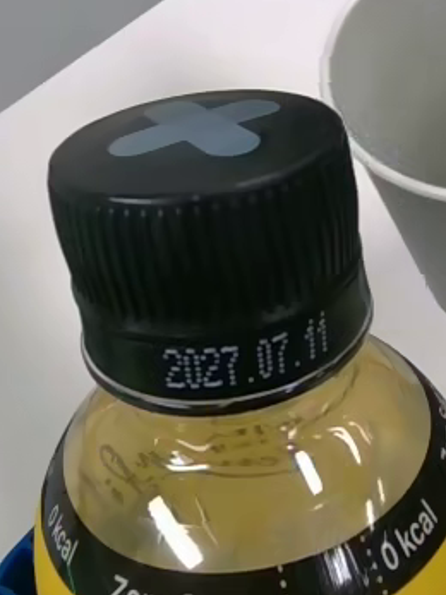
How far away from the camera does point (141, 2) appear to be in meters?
1.761

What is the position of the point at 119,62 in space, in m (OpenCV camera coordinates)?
(-0.127, -0.291, 0.838)

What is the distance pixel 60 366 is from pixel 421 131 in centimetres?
39.0

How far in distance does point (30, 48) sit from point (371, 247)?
4.631 feet

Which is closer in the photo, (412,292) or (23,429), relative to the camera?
(412,292)

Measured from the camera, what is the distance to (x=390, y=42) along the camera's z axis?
16.69 inches

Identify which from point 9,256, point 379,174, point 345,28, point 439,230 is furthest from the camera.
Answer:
point 9,256

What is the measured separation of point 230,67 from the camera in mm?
755

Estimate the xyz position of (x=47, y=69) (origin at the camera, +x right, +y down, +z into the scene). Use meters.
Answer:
(-0.453, -0.592, 1.772)

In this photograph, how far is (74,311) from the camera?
68.1cm

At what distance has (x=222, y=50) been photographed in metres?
0.774

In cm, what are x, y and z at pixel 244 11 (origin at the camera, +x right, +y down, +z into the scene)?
(2.5, -34.0, 79.2)

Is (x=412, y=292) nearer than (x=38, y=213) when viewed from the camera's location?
Yes

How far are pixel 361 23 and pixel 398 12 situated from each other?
0.114 ft

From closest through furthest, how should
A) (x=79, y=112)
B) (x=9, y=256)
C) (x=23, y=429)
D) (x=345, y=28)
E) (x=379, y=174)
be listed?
1. (x=379, y=174)
2. (x=345, y=28)
3. (x=23, y=429)
4. (x=9, y=256)
5. (x=79, y=112)

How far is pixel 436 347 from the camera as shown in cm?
51.6

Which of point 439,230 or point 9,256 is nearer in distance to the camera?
point 439,230

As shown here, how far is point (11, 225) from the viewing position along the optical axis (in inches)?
30.61

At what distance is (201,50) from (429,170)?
0.374 metres

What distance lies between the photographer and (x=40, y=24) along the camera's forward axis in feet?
5.518

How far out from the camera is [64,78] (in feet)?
2.856

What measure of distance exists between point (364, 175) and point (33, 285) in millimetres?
357
